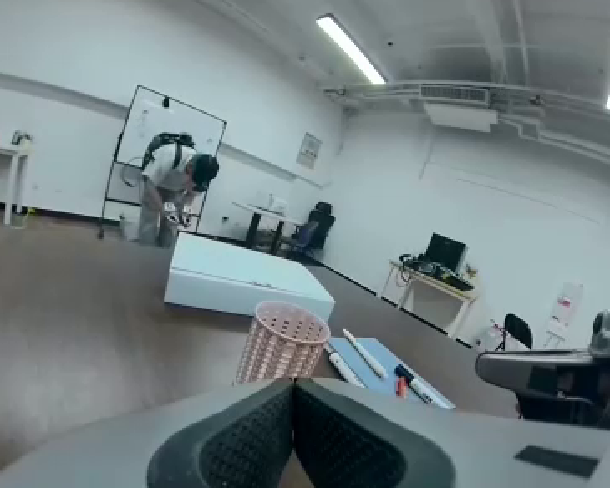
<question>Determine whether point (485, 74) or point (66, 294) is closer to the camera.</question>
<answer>point (66, 294)</answer>
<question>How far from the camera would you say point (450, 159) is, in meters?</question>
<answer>3.46</answer>
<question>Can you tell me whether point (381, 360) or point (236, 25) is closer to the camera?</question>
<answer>point (381, 360)</answer>
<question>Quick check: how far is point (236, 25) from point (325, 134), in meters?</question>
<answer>2.34</answer>
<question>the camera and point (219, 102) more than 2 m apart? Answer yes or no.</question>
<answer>yes</answer>
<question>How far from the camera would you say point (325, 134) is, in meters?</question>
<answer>4.48</answer>
